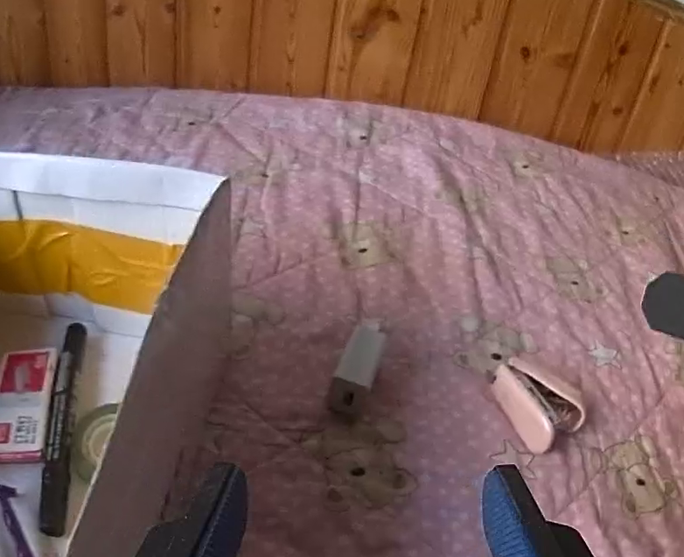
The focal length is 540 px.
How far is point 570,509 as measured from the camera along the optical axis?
26.1 centimetres

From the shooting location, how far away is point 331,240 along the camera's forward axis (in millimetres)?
411

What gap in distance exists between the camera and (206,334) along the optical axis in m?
0.25

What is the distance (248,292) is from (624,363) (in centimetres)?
27.3

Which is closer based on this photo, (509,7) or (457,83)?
(509,7)

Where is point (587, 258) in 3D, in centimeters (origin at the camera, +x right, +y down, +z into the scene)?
(21.6, -2.1, 44.4)

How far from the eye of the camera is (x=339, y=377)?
0.925 feet

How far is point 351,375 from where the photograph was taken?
28.4cm

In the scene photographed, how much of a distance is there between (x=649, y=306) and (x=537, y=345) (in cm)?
22.1

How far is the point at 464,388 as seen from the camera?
320mm

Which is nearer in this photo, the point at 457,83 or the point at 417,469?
the point at 417,469

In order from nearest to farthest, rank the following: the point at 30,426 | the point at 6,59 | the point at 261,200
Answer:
the point at 30,426 < the point at 261,200 < the point at 6,59

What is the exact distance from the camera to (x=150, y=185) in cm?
24.7

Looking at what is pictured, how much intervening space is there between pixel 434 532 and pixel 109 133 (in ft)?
1.57

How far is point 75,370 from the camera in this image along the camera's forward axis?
0.917 feet

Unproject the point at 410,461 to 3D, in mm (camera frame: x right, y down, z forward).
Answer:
(37, 98, 277)

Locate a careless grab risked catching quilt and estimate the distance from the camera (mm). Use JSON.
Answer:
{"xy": [543, 246], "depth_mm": 445}

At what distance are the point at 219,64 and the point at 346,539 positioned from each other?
536 mm
